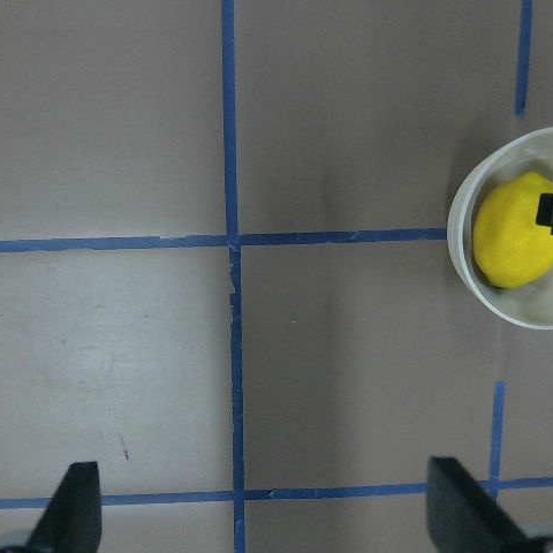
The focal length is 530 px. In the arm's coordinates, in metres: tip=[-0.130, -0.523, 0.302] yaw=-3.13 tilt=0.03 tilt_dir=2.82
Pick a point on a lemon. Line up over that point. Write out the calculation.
Lemon: at (516, 250)
Where the gripper would land: (224, 300)
Offset right in the picture ≈ 0.224 m
Offset up in the picture ≈ 0.042 m
Picture right, in the arm's axes = (cos(yaw), sin(yaw)) = (cos(-3.13), sin(-3.13)) = (-1.000, -0.012)
Picture up, in the arm's axes = (-sin(yaw), cos(yaw)) = (0.012, -1.000)
Move = offset right × picture right + offset up × picture up = 0.224 × (-1.000, -0.012) + 0.042 × (0.012, -1.000) = (-0.223, -0.045) m
New position = tip + move = (-0.130, -0.523) + (-0.223, -0.045) = (-0.353, -0.568) m
Length of the move = √((-0.223)² + (-0.045)²) = 0.227 m
Already lined up (within 0.02 m)? 0.227 ≥ 0.02, so no
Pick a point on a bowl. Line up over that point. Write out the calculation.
Bowl: at (546, 304)
Where the gripper would land: (224, 300)
Offset right in the picture ≈ 0.261 m
Offset up in the picture ≈ -0.005 m
Picture right, in the arm's axes = (cos(yaw), sin(yaw)) = (cos(-3.13), sin(-3.13)) = (-1.000, -0.012)
Picture up, in the arm's axes = (-sin(yaw), cos(yaw)) = (0.012, -1.000)
Move = offset right × picture right + offset up × picture up = 0.261 × (-1.000, -0.012) + (-0.005) × (0.012, -1.000) = (-0.261, 0.002) m
New position = tip + move = (-0.130, -0.523) + (-0.261, 0.002) = (-0.391, -0.521) m
Length of the move = √((-0.261)² + 0.002²) = 0.261 m
Already lined up (within 0.02 m)? 0.261 ≥ 0.02, so no
